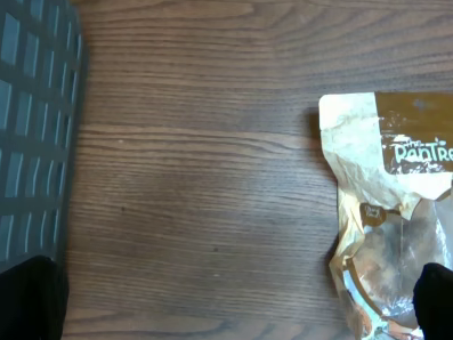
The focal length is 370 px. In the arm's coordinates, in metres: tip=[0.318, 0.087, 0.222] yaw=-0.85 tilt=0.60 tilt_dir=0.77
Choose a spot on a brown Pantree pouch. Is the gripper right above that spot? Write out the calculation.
Brown Pantree pouch: pixel (410, 142)
Going straight down, the gripper lands at: (244, 225)
Error right in the picture ≈ 0.123 m
Error up in the picture ≈ 0.065 m
Picture right, in the arm's axes = (cos(yaw), sin(yaw)) = (cos(-0.85), sin(-0.85)) = (0.660, -0.751)
Picture up, in the arm's axes = (-sin(yaw), cos(yaw)) = (0.751, 0.660)
Move = error right × picture right + error up × picture up = 0.123 × (0.660, -0.751) + 0.065 × (0.751, 0.660) = (0.130, -0.049) m
Target = tip + move = (0.318, 0.087) + (0.130, -0.049) = (0.448, 0.038) m
Distance to move = √(0.130² + (-0.049)²) = 0.139 m
Lined up (within 0.02 m)? 0.139 ≥ 0.02, so no
